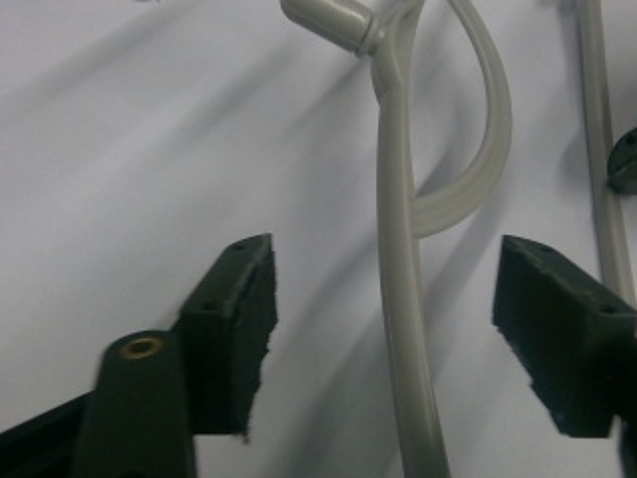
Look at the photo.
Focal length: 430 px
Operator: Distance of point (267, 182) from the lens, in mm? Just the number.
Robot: 153
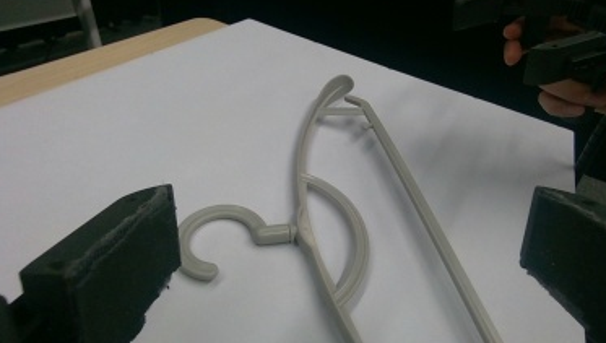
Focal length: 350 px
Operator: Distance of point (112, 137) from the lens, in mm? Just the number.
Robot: 325
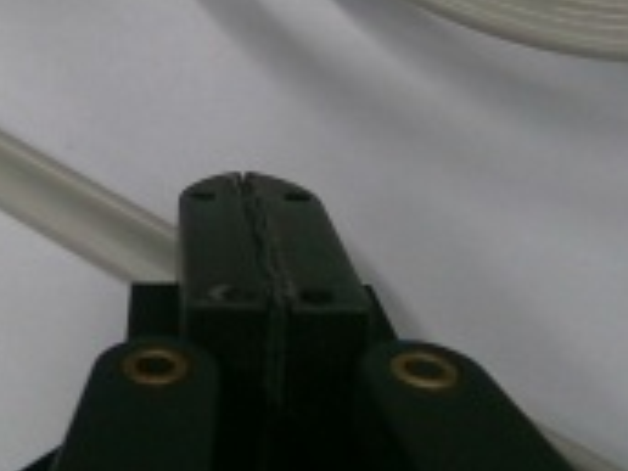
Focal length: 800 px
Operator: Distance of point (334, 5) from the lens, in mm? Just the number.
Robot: 143
